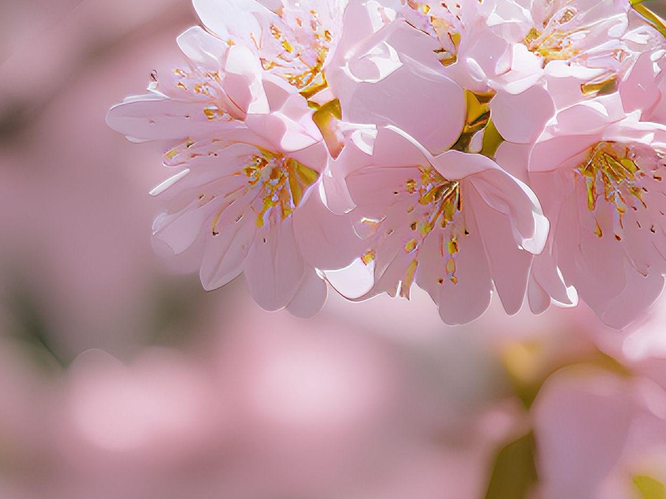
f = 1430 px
Roughly how long would you say the flower center located at [433, 222] is?
[A] 3.4 cm
[B] 1.8 cm
-> [B] 1.8 cm
Depth-wise, the flower center located at [433, 222] or the yellow-green leaf located at [510, 481]: which comes first?
[A] the yellow-green leaf
[B] the flower center
-> [B] the flower center
